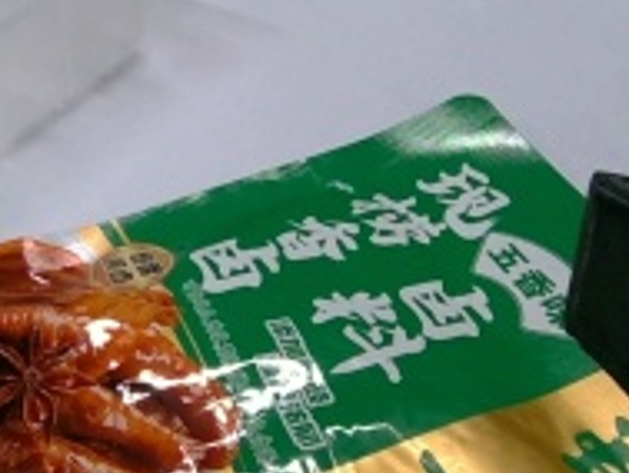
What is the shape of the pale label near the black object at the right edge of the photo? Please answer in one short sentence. The label is shaped like an open fan.
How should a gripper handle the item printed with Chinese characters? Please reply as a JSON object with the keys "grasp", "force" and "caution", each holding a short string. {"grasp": "pinch it by an edge or corner", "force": "gentle but firm", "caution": "avoid puncturing or tearing the glossy packaging"}
Is it the spot at pixel (351, 334) or the spot at pixel (194, 11) that's farther from the camera? Use a full sentence. Of the spot at pixel (351, 334) and the spot at pixel (194, 11), the more remote from the camera is the spot at pixel (194, 11).
How much farther into the scene does the spot at pixel (371, 48) lie than the packet located at (294, 394)? Use a full sentence. Relative to the packet located at (294, 394), the spot at pixel (371, 48) is further back by 14.0 cm.
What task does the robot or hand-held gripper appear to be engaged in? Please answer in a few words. Approaching or handling a food packet
what depth is the spot at pixel (208, 431) at
Use a full sentence. The camera sees the spot at pixel (208, 431) at a depth of 16.8 cm.
